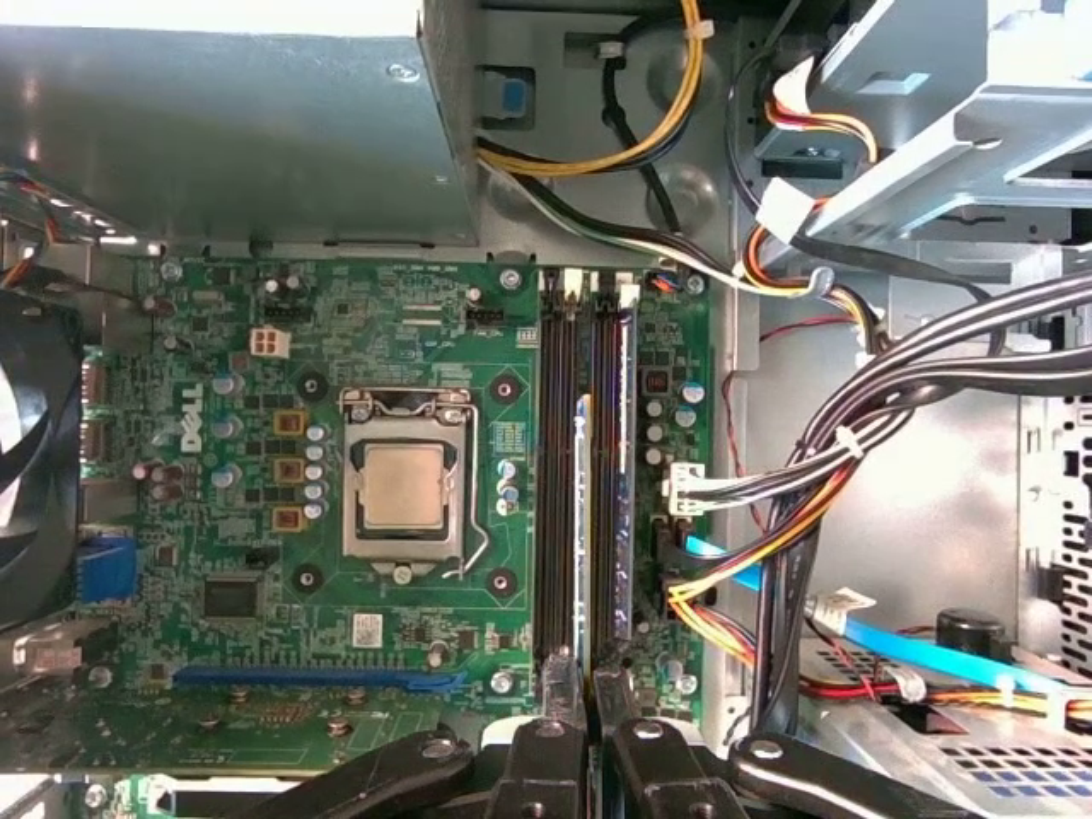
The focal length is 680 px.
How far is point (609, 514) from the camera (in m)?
0.254
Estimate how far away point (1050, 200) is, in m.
0.181
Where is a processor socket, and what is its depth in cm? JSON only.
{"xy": [406, 435], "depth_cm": 26.3}
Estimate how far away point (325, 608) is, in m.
0.264
